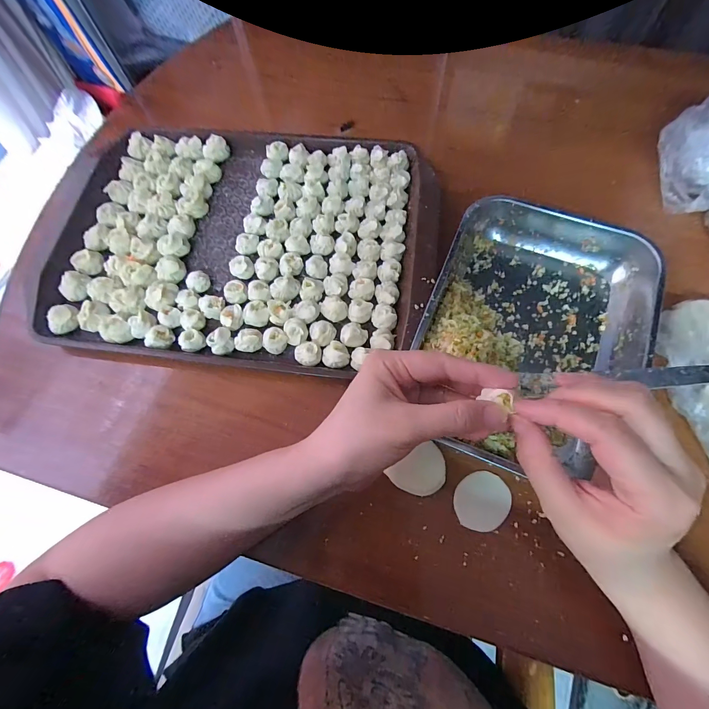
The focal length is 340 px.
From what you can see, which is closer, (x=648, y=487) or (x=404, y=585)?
(x=648, y=487)

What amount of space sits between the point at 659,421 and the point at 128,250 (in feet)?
1.53

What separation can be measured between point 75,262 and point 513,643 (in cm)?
55.1

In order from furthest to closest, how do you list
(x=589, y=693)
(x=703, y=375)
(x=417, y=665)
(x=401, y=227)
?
(x=589, y=693) > (x=401, y=227) > (x=417, y=665) > (x=703, y=375)

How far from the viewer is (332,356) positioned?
0.32 metres

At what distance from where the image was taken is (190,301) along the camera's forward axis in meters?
0.35

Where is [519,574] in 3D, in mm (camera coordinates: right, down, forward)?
(132, 175, 269)

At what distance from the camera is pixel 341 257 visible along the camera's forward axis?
0.35 m

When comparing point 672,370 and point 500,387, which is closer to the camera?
point 500,387

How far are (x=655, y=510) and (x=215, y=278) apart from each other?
394 millimetres

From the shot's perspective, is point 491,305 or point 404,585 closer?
point 404,585

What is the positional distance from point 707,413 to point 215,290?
46.7 cm

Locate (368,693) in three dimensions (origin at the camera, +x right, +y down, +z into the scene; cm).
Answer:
(0.9, 22.7, 22.7)

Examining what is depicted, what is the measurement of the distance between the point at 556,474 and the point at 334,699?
0.20 meters

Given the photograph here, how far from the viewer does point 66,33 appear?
3.077 feet

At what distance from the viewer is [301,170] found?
15.89 inches

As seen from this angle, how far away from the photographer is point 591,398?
0.595ft

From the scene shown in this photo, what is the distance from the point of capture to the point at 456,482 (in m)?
0.29

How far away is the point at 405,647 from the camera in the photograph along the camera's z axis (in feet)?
1.00

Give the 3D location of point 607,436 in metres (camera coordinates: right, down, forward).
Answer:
(0.126, 0.041, 0.168)

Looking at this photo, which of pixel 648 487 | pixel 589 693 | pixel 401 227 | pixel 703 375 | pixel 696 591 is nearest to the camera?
pixel 648 487

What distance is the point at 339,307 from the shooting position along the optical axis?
0.33m

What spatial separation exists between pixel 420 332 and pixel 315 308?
0.11 meters
